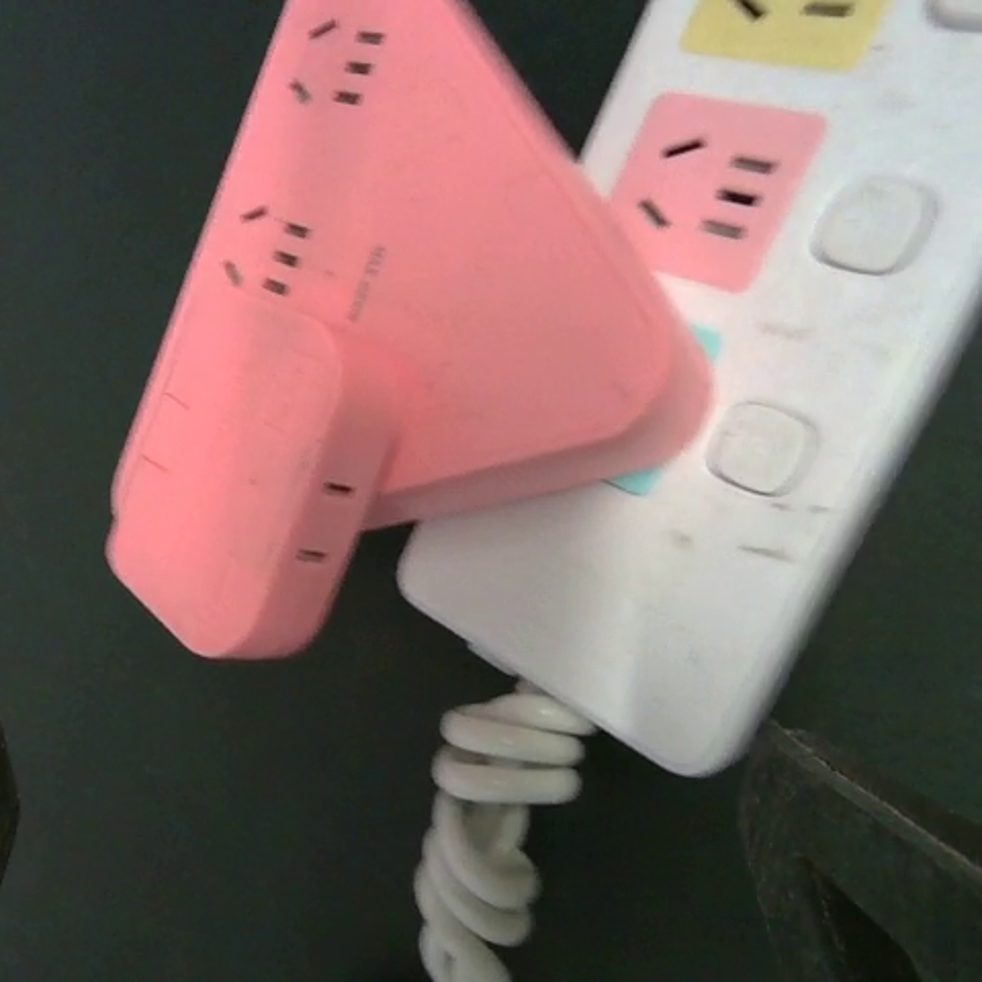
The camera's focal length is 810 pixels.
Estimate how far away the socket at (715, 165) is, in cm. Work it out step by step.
True span ≈ 3.4 cm
Endpoints: (665, 271), (744, 105)
Span in the image = √((744 - 665)² + (271 - 105)²) = 184 px
Distance = focal length · true span / span in the image = 810 · 3.4 / 184 = 15.0 cm
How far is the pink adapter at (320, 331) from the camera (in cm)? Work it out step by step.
True span ≈ 10.9 cm
Endpoints: (121, 461), (576, 166)
Span in the image = √((576 - 121)² + (461 - 166)²) = 542 px
Distance = focal length · true span / span in the image = 810 · 10.9 / 542 = 16.3 cm
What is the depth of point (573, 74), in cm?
20.3
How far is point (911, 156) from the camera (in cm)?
13.4
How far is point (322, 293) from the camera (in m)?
0.17
